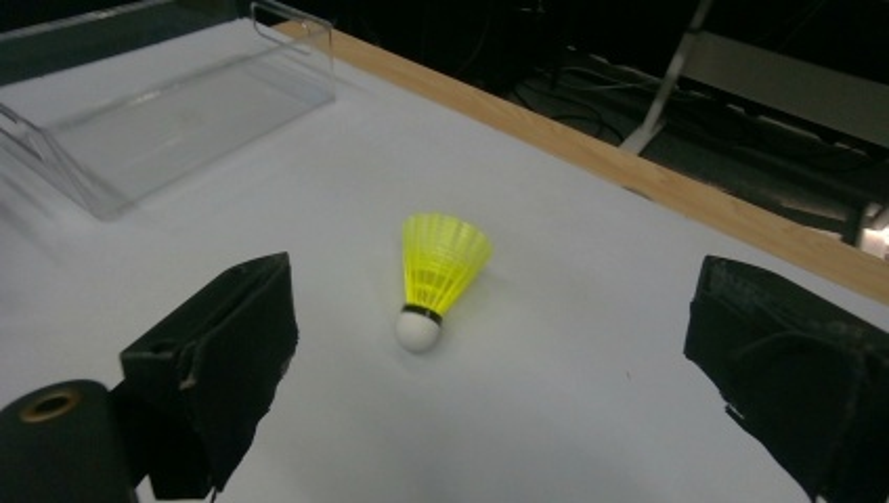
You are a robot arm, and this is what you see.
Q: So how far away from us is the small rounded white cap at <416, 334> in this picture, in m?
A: roughly 0.273 m
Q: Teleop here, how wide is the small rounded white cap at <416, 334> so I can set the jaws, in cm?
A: roughly 2.8 cm
